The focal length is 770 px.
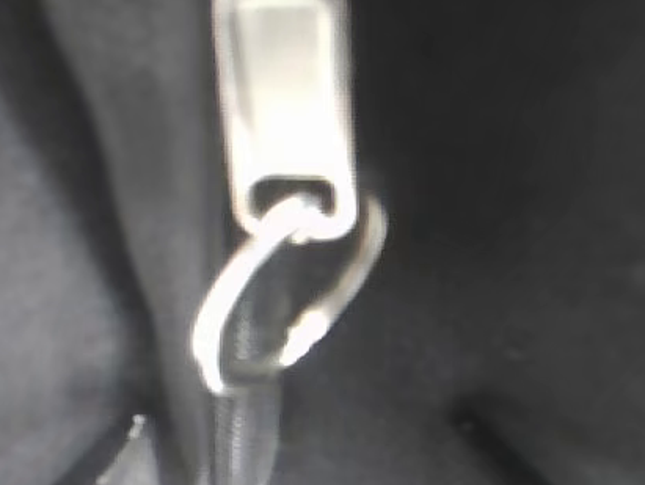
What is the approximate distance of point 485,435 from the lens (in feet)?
0.374

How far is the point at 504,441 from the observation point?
0.105 meters

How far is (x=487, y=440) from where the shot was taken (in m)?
0.110

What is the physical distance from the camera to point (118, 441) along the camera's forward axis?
0.338ft
